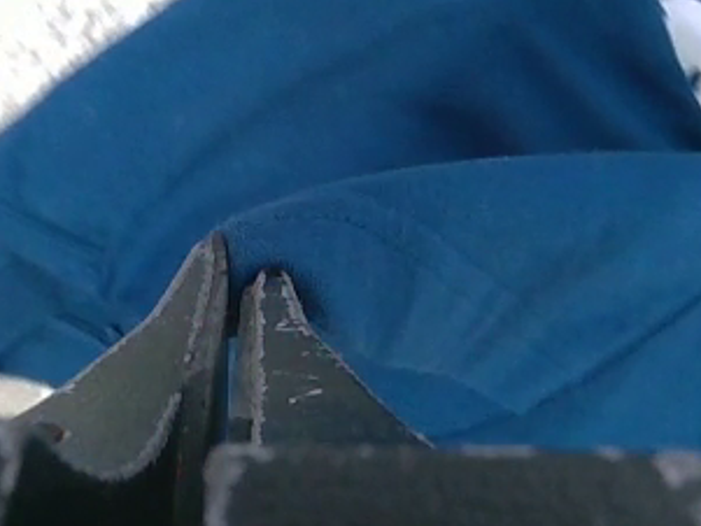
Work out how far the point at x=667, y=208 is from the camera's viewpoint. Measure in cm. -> 27.1
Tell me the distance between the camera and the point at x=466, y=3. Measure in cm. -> 29.0
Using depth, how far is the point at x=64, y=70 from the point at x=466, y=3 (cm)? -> 13.5
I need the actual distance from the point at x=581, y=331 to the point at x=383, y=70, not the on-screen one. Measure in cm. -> 10.1
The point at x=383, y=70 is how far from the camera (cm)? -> 29.3
